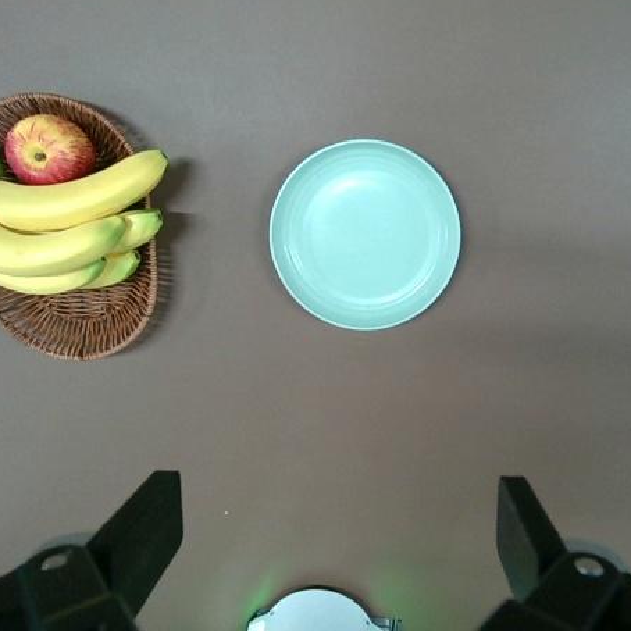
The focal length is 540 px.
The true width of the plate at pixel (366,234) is 199 mm.
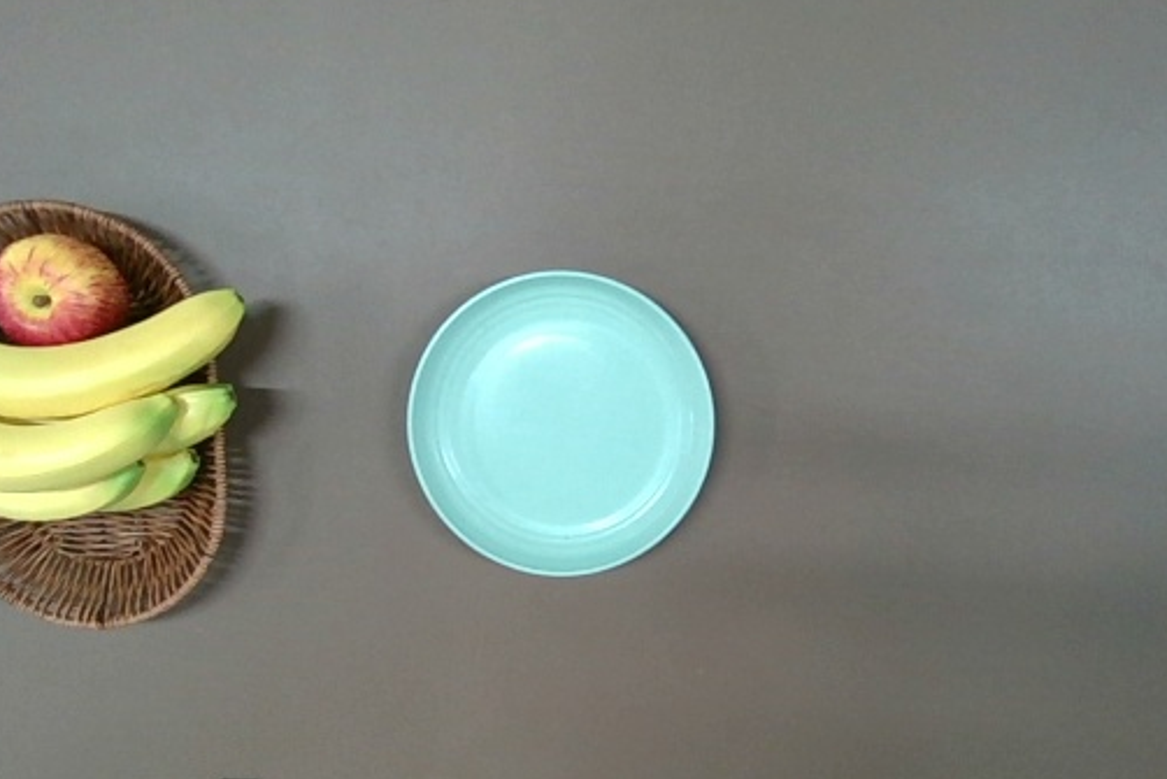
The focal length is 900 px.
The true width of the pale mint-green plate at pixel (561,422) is 200 mm.
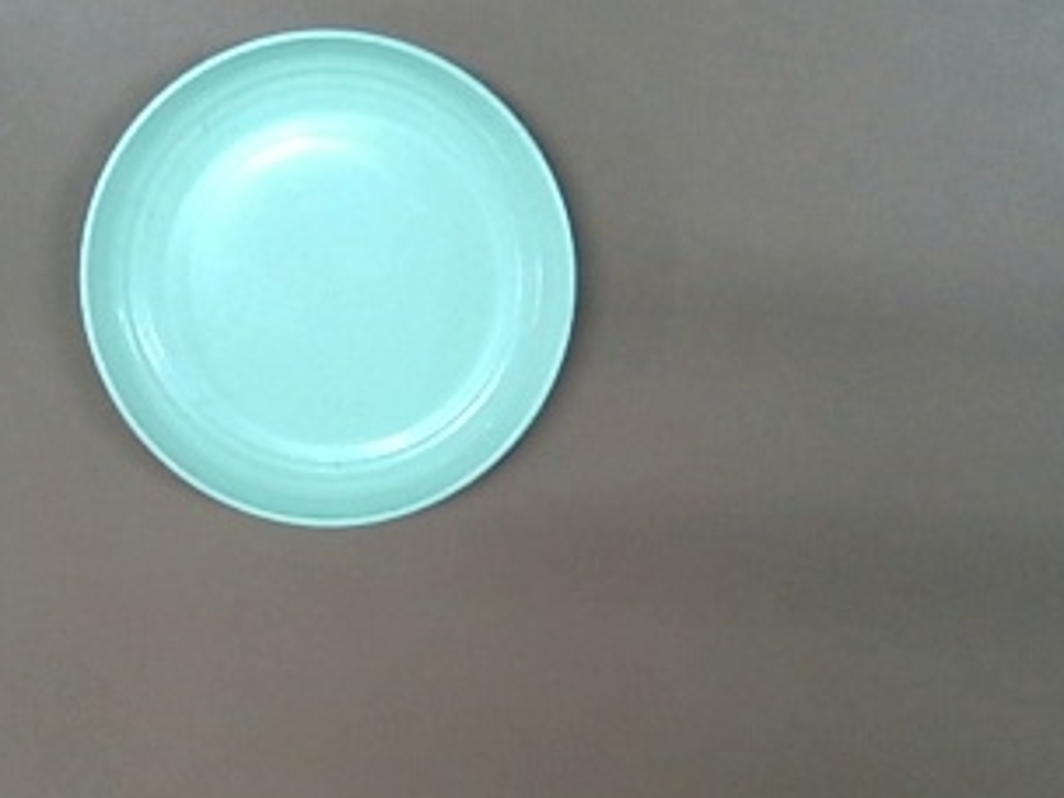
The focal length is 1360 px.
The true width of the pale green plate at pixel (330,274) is 198 mm.
